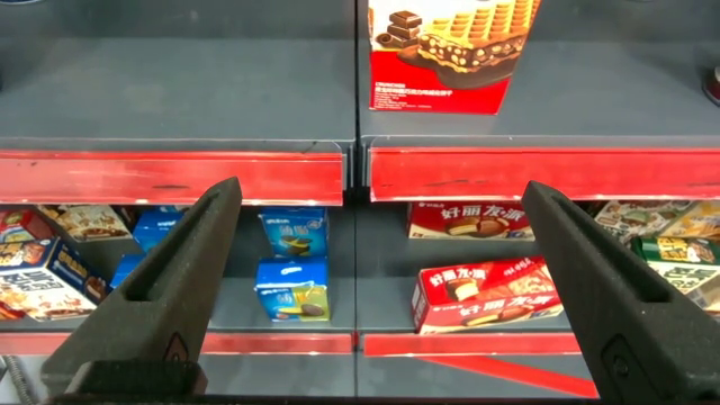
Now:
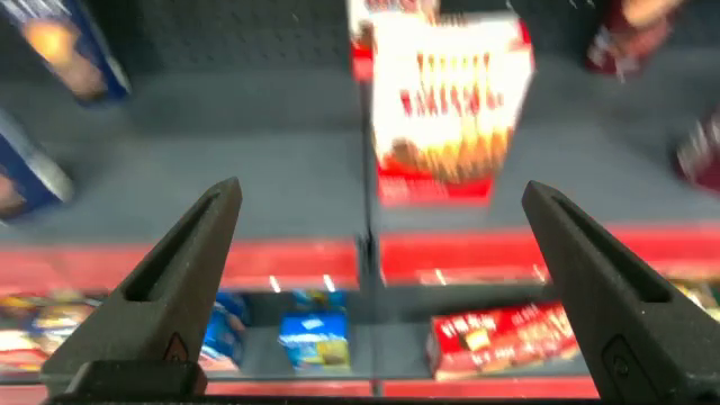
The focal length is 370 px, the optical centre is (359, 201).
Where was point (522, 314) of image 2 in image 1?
[514, 266]
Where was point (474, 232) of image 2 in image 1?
[481, 146]
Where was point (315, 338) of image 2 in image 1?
[294, 285]
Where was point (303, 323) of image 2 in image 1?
[282, 270]
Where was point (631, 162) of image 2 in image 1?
[658, 81]
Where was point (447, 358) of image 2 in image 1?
[433, 311]
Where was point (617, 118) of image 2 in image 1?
[641, 37]
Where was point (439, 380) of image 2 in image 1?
[423, 334]
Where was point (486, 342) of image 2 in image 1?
[475, 292]
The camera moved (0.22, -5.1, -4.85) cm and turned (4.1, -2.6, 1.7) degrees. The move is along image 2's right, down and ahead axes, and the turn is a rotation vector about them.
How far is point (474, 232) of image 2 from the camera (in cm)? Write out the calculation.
Same point in image 1: (481, 146)
Lens distortion: small
Corrected for the turn = (481, 146) rotated by (-4.1, 2.6, -1.7) degrees = (497, 168)
Disparity in y = 168 - 232 = -64 px
Pixels from centre = 168 - 201 = -33 px
Depth = (focal length * move down - pixels from centre * move ahead) / disparity = (370 * (-5.1) - (-33) * (-4.85)) / (-64) = (-1887 - 160.05) / (-64) = -2047.05 / (-64) = 32.0 cm
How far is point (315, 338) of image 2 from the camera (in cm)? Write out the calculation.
Same point in image 1: (294, 285)
Lens distortion: small
Corrected for the turn = (294, 285) rotated by (-4.1, 2.6, -1.7) degrees = (313, 314)
Disparity in y = 314 - 338 = -24 px
Pixels from centre = 314 - 201 = 113 px
Depth = (focal length * move down - pixels from centre * move ahead) / disparity = (370 * (-5.1) - 113 * (-4.85)) / (-24) = (-1887 - (-548.05)) / (-24) = -1338.95 / (-24) = 55.8 cm
